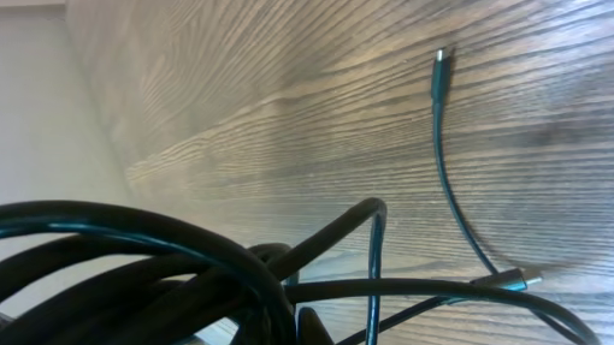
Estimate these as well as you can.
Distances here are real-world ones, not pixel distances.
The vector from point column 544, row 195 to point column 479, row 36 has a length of 0.10 m.
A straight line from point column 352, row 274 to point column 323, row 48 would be 0.21 m long.
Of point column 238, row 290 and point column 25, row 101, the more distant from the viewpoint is point column 25, row 101.
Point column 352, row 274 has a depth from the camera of 0.38 m.
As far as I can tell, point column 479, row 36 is 0.22 m from the camera.
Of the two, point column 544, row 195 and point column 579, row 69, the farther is point column 544, row 195.
